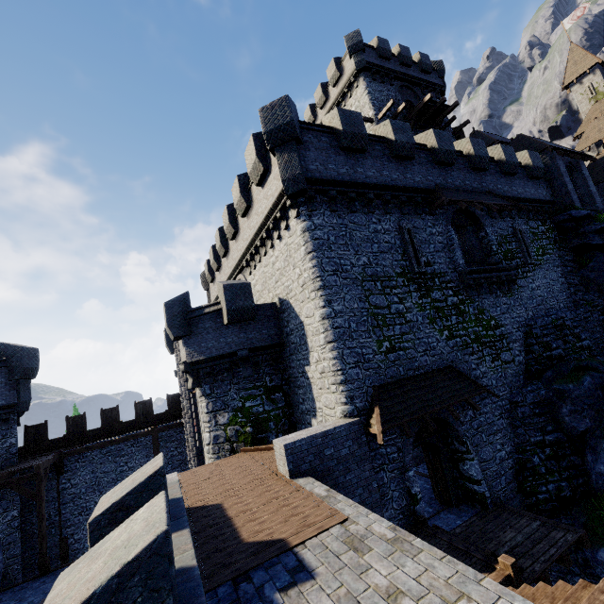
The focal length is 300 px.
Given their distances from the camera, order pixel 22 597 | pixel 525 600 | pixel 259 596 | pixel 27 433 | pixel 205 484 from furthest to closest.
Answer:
pixel 27 433 → pixel 22 597 → pixel 205 484 → pixel 259 596 → pixel 525 600

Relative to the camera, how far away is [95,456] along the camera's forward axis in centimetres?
1903

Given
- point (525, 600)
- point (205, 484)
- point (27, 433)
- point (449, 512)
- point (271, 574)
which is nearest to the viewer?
point (525, 600)

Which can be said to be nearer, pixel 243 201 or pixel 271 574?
pixel 271 574

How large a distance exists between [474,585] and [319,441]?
604 centimetres

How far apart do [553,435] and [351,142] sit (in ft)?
51.6

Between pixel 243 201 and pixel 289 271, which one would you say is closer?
pixel 289 271

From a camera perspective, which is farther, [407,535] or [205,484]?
[205,484]

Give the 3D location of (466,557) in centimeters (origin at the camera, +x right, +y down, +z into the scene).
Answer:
(461, 715, 845)

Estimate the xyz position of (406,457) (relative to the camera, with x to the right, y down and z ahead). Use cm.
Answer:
(379, 564, 1098)

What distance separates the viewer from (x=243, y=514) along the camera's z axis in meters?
7.42

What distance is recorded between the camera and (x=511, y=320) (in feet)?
52.2

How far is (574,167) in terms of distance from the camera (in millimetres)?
24391

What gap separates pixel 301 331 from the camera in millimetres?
13172

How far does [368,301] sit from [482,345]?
6689mm

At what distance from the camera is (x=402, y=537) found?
5.41 m

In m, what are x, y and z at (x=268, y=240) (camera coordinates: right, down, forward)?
(-1.69, -3.12, 15.26)

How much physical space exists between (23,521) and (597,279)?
124 feet

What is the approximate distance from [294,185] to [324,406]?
883 centimetres

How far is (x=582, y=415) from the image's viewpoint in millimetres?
12727

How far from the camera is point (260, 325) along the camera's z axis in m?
14.8

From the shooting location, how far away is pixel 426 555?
480 centimetres

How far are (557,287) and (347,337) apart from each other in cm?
1605
